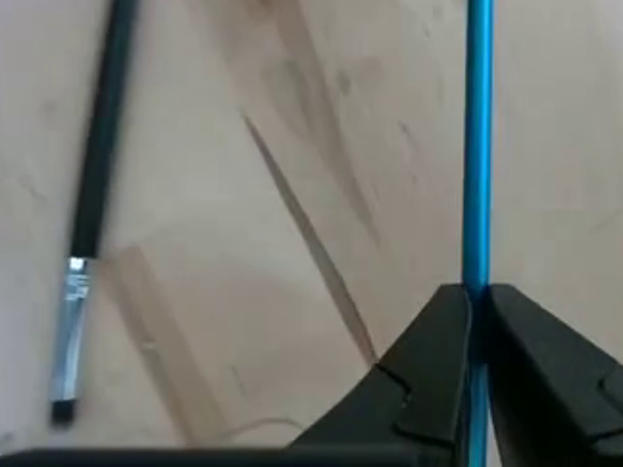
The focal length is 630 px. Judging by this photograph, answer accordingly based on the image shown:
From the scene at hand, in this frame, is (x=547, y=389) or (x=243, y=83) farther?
(x=243, y=83)

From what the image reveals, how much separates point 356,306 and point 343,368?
0.045ft

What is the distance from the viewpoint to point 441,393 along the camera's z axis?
6.8cm

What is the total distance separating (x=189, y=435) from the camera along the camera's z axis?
5.70 inches

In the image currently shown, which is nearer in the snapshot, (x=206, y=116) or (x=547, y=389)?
(x=547, y=389)

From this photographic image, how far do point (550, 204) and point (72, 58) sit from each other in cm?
11.0

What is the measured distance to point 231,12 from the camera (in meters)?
0.143

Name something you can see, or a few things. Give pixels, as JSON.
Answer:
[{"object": "thin blue-handled brush", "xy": [477, 83]}]

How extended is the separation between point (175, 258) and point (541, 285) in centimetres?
8.1

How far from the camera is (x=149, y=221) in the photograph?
0.146 m

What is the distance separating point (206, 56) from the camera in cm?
14.4

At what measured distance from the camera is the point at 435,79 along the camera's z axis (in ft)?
0.449

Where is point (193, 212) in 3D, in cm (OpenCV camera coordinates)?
(-2.5, -0.5, 14.5)

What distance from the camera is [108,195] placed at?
147mm

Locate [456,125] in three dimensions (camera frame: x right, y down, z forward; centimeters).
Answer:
(3.2, -2.4, 13.6)

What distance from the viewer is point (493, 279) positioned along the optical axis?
0.443ft

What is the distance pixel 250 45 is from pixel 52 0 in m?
0.045
